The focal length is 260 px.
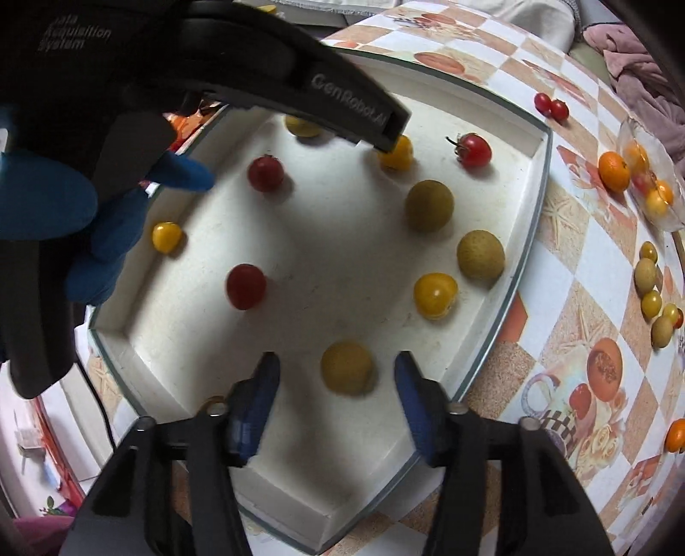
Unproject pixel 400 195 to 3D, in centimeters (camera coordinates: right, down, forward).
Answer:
(3.7, -5.6, 14.1)

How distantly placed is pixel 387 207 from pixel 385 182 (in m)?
0.02

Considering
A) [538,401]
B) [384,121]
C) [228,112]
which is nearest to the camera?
[384,121]

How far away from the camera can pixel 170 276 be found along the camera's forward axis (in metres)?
0.16

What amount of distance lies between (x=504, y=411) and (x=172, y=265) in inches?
9.03

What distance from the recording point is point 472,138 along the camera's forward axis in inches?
4.81

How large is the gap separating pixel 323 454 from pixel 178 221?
18.4 centimetres

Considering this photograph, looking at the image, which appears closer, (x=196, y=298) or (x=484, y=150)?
(x=484, y=150)

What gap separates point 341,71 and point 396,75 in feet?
0.49

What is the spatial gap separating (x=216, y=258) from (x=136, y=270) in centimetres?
7.0

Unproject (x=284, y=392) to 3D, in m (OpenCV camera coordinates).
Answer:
(-0.027, 0.054, 0.131)

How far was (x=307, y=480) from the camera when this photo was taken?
121 mm

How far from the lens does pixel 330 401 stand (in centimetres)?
12.7

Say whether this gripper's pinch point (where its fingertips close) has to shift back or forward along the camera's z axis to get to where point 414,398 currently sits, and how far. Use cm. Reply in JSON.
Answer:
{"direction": "back", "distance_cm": 4.0}

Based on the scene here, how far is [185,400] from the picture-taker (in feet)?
0.46

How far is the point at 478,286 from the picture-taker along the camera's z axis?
0.414ft

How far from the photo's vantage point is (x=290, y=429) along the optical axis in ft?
0.42

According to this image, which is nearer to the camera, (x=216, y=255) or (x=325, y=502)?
(x=325, y=502)

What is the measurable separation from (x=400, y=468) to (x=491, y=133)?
21.6 cm

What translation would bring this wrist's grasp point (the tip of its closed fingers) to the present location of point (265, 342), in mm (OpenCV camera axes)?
(-39, -9, 8)

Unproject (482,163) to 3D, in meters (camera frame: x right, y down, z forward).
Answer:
(0.088, -0.078, 0.127)

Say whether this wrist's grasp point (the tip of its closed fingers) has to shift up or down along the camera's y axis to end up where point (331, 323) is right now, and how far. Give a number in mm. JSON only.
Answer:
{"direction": "up", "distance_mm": 21}

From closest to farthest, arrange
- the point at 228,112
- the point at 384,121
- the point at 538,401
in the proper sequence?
the point at 384,121
the point at 538,401
the point at 228,112

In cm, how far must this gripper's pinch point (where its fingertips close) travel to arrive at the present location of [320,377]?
1.1

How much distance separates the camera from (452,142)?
0.429 ft

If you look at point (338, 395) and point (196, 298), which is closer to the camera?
point (338, 395)

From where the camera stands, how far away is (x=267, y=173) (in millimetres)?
138
